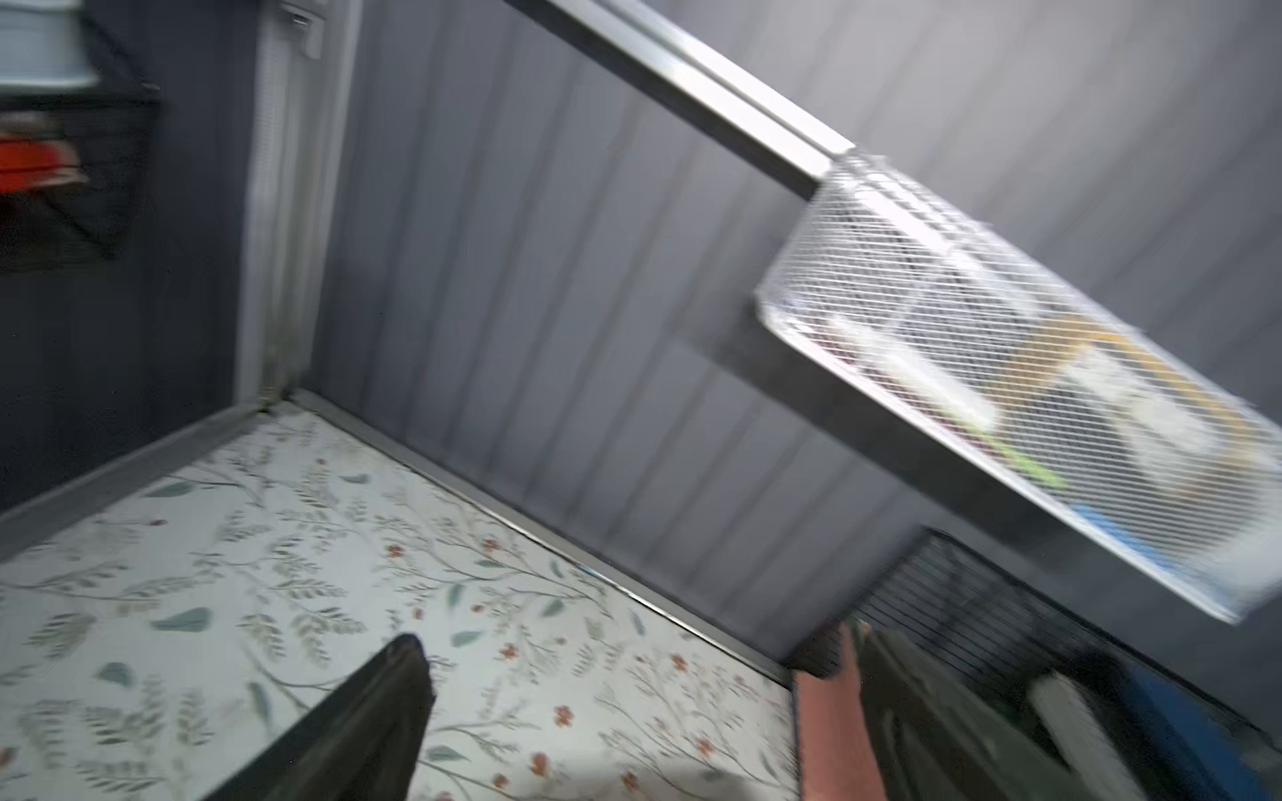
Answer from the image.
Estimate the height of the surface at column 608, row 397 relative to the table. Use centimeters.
roughly 18.1 cm

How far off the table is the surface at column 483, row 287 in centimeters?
roughly 21.5 cm

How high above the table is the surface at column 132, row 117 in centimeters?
roughly 25.1 cm

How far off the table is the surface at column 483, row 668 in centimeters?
roughly 0.0 cm

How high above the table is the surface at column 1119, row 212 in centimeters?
roughly 52.6 cm

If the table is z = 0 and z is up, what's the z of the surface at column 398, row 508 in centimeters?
roughly 0.0 cm

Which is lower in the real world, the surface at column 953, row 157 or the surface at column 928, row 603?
the surface at column 928, row 603

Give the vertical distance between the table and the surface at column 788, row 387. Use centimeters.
roughly 28.8 cm

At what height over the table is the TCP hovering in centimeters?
roughly 32.8 cm

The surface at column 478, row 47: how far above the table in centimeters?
roughly 39.5 cm

